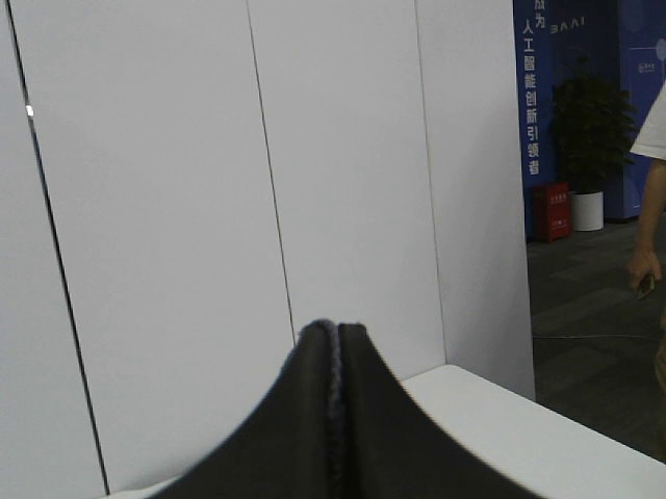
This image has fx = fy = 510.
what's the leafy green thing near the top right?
a potted plant
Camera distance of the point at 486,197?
1.47 m
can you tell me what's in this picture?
a dark, blurry gripper points toward a white surface with tall white panels behind it, while a person stands at the right near a potted plant and a blue wall with chinese writing.
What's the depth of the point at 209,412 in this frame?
1.07 m
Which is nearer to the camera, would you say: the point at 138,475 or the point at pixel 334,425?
the point at pixel 334,425
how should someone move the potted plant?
hold the pot from below, not the leaves
